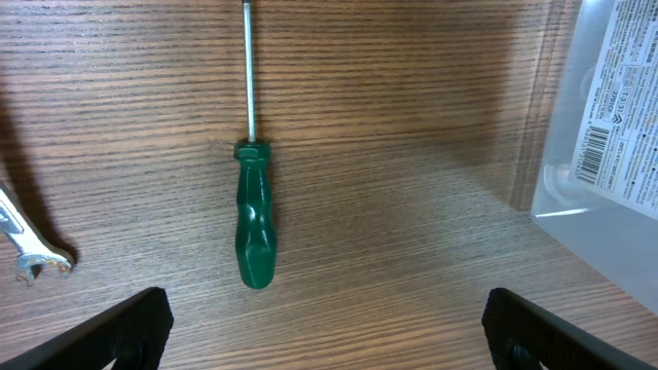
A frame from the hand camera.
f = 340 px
How distant is the green screwdriver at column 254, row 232 from the gripper fingertips? Measure in centimetres.
=> About 6.3 centimeters.
